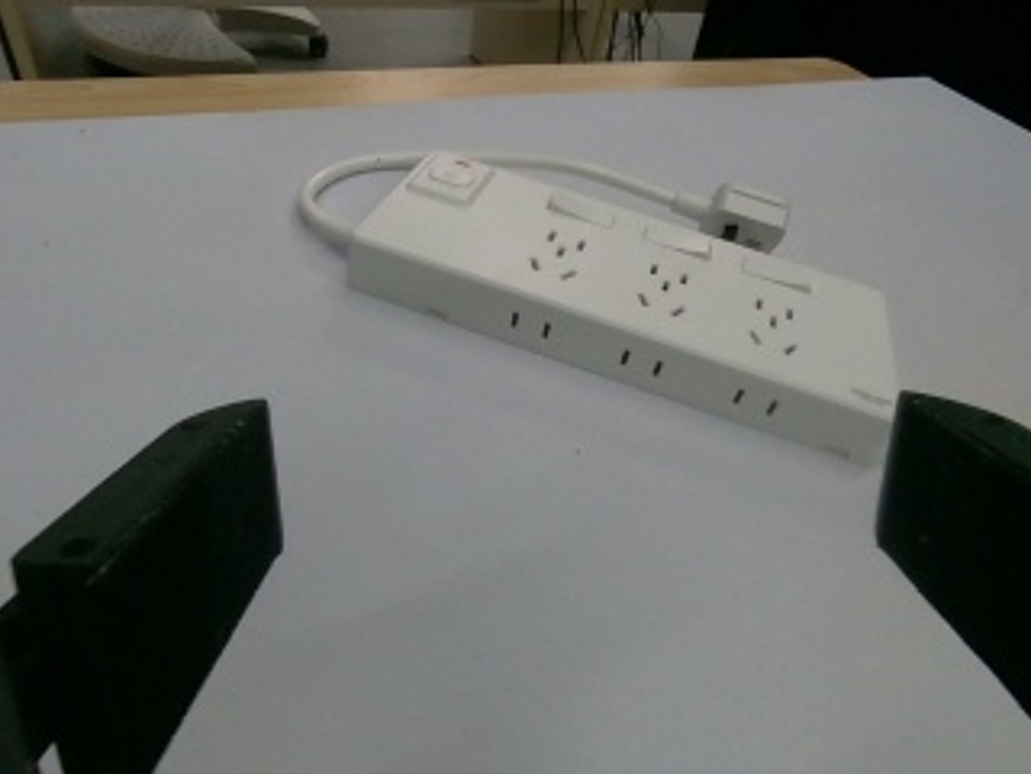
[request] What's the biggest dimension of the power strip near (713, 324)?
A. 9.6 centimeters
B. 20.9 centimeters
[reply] B
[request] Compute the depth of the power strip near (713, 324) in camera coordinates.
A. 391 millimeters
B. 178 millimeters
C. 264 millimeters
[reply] C
